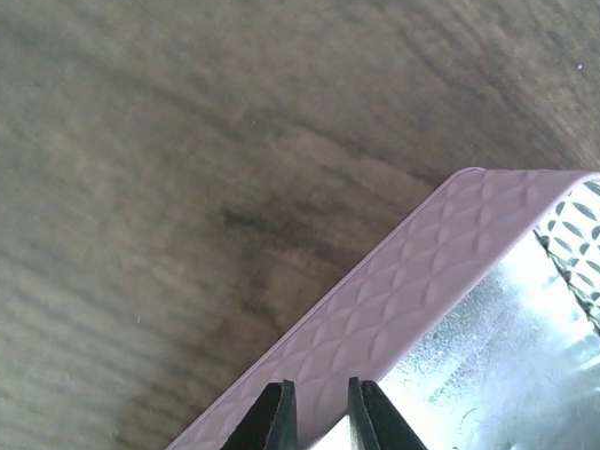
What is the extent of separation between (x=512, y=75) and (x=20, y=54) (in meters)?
0.146

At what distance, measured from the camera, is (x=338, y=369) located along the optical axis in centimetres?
10.6

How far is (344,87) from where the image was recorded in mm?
136

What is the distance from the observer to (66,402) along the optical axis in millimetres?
127

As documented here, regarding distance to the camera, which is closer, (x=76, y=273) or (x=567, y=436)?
(x=76, y=273)

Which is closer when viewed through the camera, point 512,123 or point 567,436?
point 512,123

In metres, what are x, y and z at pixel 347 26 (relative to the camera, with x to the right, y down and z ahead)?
(0.014, -0.059, 0.134)

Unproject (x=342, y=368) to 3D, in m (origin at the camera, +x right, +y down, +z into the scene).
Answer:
(0.010, 0.034, 0.106)

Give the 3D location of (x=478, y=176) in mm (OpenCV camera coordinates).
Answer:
(55, -15, 137)

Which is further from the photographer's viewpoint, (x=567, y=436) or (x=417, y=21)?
(x=567, y=436)

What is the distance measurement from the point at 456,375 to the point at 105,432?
0.116 m

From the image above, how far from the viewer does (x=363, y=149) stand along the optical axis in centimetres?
14.0

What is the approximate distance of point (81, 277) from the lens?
124mm

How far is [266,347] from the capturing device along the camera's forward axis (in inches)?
5.51

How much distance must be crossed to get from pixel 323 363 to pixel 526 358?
0.095 meters

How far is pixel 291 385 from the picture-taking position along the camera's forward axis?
3.45 inches

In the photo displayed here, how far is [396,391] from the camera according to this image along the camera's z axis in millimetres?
148

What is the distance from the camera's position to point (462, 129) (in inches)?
5.83

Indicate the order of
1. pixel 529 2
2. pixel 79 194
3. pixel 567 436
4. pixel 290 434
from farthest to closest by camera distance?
pixel 567 436
pixel 529 2
pixel 79 194
pixel 290 434

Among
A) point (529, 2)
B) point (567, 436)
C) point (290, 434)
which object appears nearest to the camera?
point (290, 434)

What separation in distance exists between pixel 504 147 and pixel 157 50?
11.5 cm

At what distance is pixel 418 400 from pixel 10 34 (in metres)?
0.160

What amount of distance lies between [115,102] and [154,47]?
0.018 meters
